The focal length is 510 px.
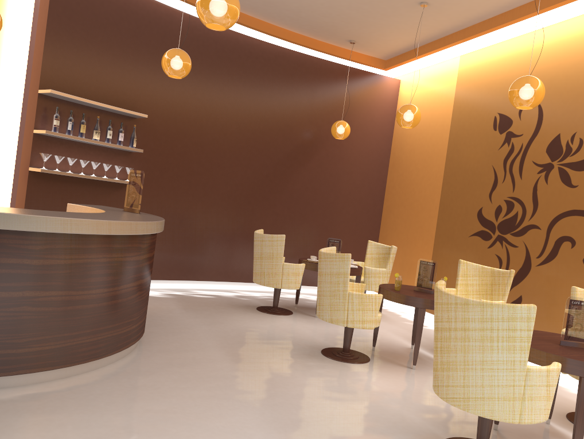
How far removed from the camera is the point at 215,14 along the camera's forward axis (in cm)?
334

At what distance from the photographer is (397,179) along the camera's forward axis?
8.58 metres

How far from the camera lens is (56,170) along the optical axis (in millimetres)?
5805

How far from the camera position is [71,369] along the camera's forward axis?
3502 mm

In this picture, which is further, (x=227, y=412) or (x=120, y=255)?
(x=120, y=255)

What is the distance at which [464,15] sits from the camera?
632 centimetres

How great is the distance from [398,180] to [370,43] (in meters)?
2.25

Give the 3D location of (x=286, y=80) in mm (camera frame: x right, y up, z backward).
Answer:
(-86, 2178, -7965)

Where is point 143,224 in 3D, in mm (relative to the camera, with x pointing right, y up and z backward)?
(-1131, -41, -3865)

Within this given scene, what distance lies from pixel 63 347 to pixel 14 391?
37cm

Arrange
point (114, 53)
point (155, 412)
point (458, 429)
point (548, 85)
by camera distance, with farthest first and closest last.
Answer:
point (114, 53) > point (548, 85) > point (458, 429) > point (155, 412)

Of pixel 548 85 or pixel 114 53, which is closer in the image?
pixel 548 85

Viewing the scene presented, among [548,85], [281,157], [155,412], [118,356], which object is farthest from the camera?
[281,157]

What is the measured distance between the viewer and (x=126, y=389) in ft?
11.2

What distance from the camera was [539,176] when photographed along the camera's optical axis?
5874 mm

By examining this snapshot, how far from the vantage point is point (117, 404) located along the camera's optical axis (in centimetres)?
317

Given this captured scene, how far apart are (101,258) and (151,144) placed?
3.56 metres

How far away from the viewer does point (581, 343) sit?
11.3ft

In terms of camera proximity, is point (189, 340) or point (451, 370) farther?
point (189, 340)

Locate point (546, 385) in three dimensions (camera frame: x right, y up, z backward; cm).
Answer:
(140, -91, -280)

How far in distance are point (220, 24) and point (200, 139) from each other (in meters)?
3.80

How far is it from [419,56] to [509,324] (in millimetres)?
5825

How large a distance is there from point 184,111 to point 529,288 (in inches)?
196
